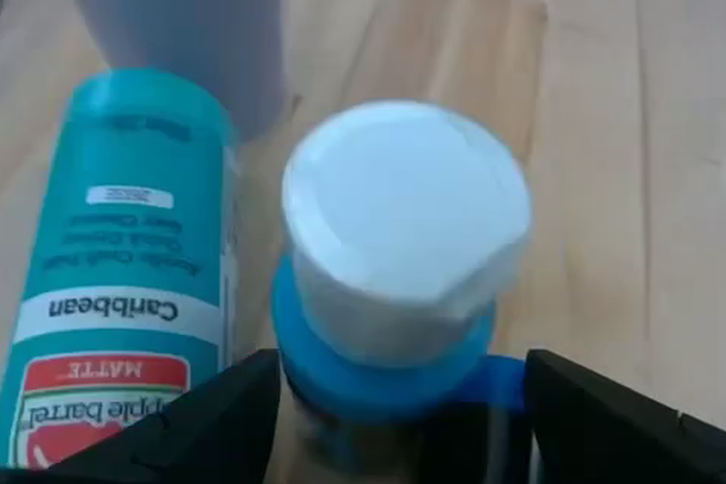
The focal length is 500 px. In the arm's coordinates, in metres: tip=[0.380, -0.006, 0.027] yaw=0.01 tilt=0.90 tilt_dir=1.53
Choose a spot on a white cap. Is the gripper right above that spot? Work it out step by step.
White cap: pixel (407, 200)
Going straight down, the gripper lands at: (414, 365)
Error right in the picture ≈ -0.007 m
Error up in the picture ≈ 0.004 m
Picture right, in the arm's axes = (cos(yaw), sin(yaw)) = (cos(0.01), sin(0.01)) = (1.000, 0.010)
Picture up, in the arm's axes = (-sin(yaw), cos(yaw)) = (-0.010, 1.000)
Move = error right · picture right + error up · picture up = -0.007 · (1.000, 0.010) + 0.004 · (-0.010, 1.000) = (-0.007, 0.004) m
Target = tip + move = (0.380, -0.006) + (-0.007, 0.004) = (0.373, -0.002) m
Length of the move = √((-0.007)² + 0.004²) = 0.008 m
Lined up (within 0.02 m)? 0.008 < 0.02, so yes
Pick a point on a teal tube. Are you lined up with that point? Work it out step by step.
Teal tube: pixel (127, 305)
Going straight down, the gripper lands at: (414, 365)
Error right in the picture ≈ -0.059 m
Error up in the picture ≈ 0.007 m
Picture right, in the arm's axes = (cos(yaw), sin(yaw)) = (cos(0.01), sin(0.01)) = (1.000, 0.010)
Picture up, in the arm's axes = (-sin(yaw), cos(yaw)) = (-0.010, 1.000)
Move = error right · picture right + error up · picture up = -0.059 · (1.000, 0.010) + 0.007 · (-0.010, 1.000) = (-0.059, 0.006) m
Target = tip + move = (0.380, -0.006) + (-0.059, 0.006) = (0.321, 0.000) m
Length of the move = √((-0.059)² + 0.006²) = 0.059 m
Lined up (within 0.02 m)? 0.059 ≥ 0.02, so no
